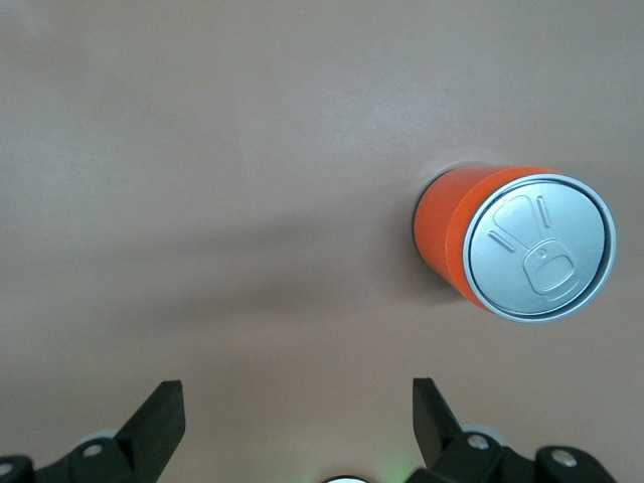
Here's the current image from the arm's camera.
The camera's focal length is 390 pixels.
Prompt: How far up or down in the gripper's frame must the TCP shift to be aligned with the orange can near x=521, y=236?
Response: up: 0.037m

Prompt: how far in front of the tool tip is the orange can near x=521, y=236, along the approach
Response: 0.253m

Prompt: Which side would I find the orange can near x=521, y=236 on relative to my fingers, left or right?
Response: right

